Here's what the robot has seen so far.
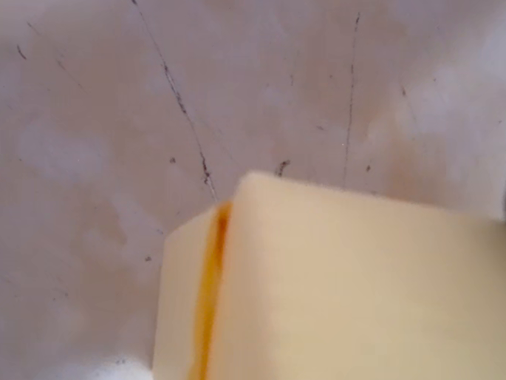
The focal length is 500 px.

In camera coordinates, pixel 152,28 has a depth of one hundred sixty-one millimetres.
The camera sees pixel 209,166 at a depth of one hundred sixty-two millimetres.
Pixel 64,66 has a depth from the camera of one hundred fifty-five millimetres.
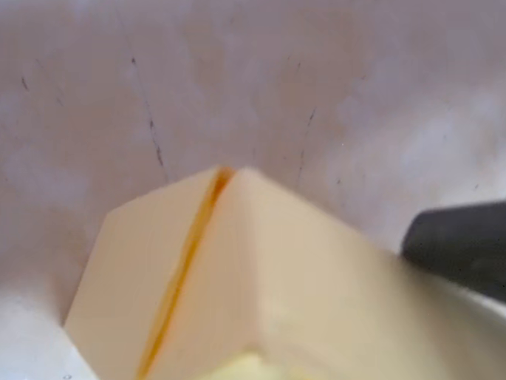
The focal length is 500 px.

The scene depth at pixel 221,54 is one hundred ninety-six millimetres.
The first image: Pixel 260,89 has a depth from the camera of one hundred sixty-seven millimetres.
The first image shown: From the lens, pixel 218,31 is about one hundred sixty-five millimetres away.
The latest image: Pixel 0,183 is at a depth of one hundred sixty-one millimetres.
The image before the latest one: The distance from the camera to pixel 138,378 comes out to one hundred fifty-three millimetres.
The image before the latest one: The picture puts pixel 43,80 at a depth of one hundred fifty-three millimetres.
